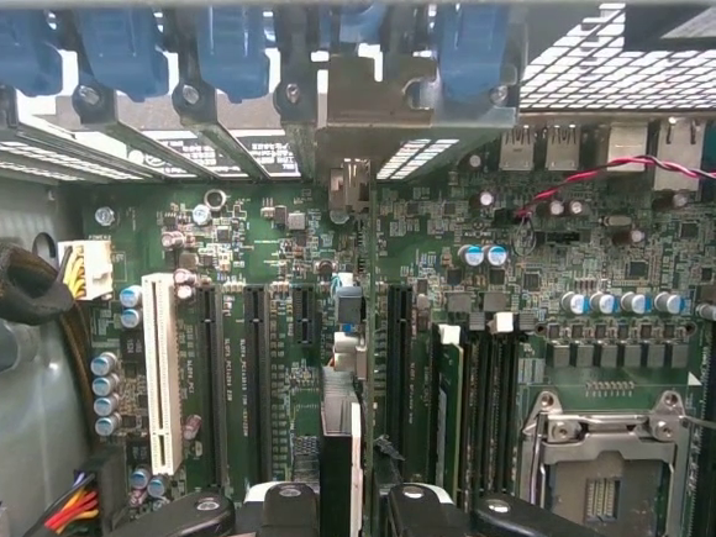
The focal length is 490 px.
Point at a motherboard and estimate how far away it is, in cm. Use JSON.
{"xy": [522, 357], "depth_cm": 21.4}
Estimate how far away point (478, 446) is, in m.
0.22
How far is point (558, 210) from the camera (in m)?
0.20
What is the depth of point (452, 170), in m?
0.20
